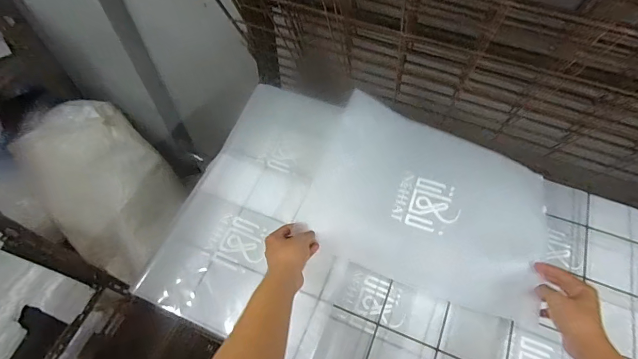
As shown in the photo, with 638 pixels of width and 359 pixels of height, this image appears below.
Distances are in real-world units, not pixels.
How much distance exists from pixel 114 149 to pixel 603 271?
1227mm

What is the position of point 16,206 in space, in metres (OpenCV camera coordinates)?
(-1.018, 0.091, 1.231)

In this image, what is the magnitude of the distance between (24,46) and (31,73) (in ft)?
0.342

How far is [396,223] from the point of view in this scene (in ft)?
2.076

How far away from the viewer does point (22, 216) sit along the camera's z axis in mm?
1244

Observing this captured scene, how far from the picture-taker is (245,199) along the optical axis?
69.7 cm

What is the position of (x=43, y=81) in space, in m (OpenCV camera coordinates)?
(-0.940, -0.333, 1.245)

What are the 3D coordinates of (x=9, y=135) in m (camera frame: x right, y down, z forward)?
(-1.016, -0.145, 1.199)

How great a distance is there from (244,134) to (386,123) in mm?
302

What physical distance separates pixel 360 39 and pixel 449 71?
0.551ft

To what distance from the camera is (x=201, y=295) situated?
1.985 feet

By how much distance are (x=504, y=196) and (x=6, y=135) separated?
1.461 m

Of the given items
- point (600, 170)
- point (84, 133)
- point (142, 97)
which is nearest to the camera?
point (600, 170)

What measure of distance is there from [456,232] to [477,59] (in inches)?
11.38

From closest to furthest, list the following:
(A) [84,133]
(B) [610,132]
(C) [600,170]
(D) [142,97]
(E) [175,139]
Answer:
(B) [610,132], (C) [600,170], (A) [84,133], (D) [142,97], (E) [175,139]

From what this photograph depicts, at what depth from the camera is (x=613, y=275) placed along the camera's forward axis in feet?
2.059

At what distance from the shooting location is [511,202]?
0.620 metres

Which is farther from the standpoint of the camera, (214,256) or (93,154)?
(93,154)

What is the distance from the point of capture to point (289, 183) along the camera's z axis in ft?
2.335

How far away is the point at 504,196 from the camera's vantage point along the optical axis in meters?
0.622

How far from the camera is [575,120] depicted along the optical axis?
59.8 centimetres

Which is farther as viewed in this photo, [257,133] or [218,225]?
[257,133]
